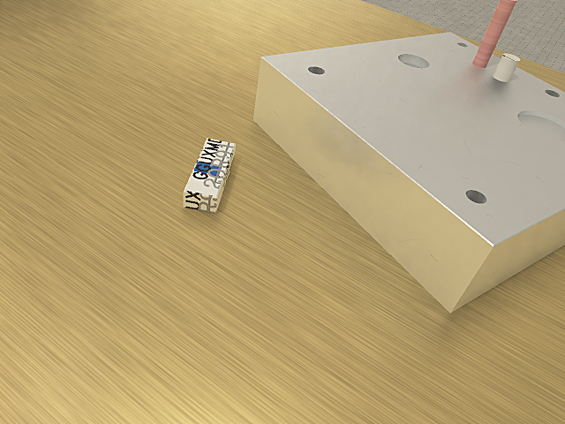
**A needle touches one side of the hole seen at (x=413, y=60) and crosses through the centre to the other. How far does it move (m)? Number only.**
0.026

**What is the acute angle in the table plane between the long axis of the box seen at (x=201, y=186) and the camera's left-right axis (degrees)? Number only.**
84

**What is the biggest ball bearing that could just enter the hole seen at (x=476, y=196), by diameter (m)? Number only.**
0.011

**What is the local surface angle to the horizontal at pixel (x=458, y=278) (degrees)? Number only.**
90

